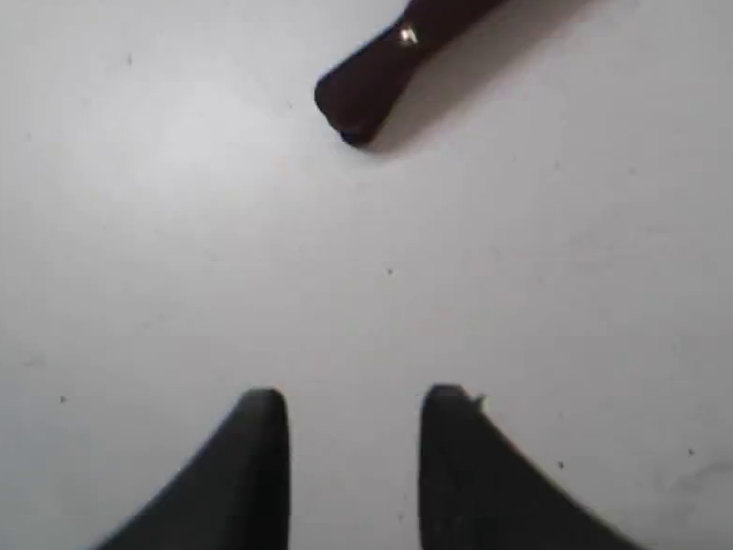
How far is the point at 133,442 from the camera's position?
0.726ft

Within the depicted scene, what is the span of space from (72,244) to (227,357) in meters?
0.05

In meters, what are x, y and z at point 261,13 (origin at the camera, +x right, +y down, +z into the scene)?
(-0.027, -0.068, 0.218)

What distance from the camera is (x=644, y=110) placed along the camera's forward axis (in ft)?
0.69

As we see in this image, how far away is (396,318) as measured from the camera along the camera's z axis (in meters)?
0.21

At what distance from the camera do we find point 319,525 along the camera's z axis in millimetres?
217

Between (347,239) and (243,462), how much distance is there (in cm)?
12.6

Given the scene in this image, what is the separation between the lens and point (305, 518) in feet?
0.71

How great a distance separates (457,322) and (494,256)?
19mm

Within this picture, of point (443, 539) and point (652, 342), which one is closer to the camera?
point (443, 539)

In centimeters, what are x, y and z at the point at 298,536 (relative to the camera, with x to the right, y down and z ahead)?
(-1.8, 6.7, 21.7)

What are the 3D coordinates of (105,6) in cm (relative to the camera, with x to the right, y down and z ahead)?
(-7.0, -7.2, 22.1)

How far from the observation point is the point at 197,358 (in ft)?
0.72

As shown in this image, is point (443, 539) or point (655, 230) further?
point (655, 230)

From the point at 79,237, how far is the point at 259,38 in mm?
71

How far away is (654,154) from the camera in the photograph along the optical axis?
0.687ft

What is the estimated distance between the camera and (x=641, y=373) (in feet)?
0.69

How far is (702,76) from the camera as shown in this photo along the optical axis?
0.21 m

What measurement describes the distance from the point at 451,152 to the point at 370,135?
21 mm

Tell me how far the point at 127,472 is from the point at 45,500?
2.4 cm
